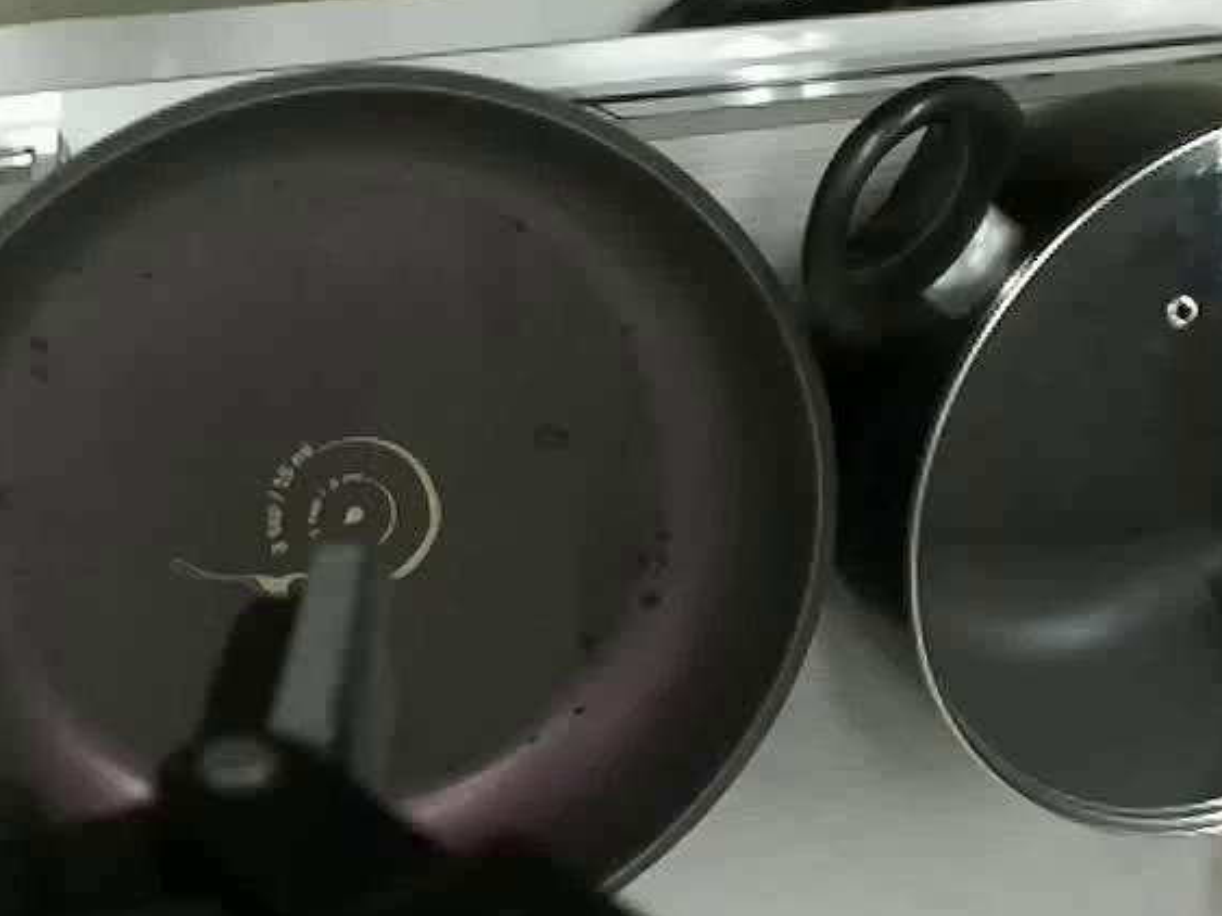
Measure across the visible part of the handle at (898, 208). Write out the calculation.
Actual size ≈ 9.1 cm
Opposite edges: (835, 335), (965, 77)
Apparent size = √((965 − 835)² + (335 − 77)²) = 289 px
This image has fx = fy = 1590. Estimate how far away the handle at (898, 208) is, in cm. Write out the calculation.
Distance from the camera = focal length × actual size ÷ apparent size = 1590 × 9.1 ÷ 289 = 50.1 cm
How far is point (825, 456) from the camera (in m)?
0.541
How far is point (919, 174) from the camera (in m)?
0.515
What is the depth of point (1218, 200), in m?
0.477
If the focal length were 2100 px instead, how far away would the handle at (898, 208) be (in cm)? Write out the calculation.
Distance from the camera = focal length × actual size ÷ apparent size = 2100 × 9.1 ÷ 289 = 66.1 cm
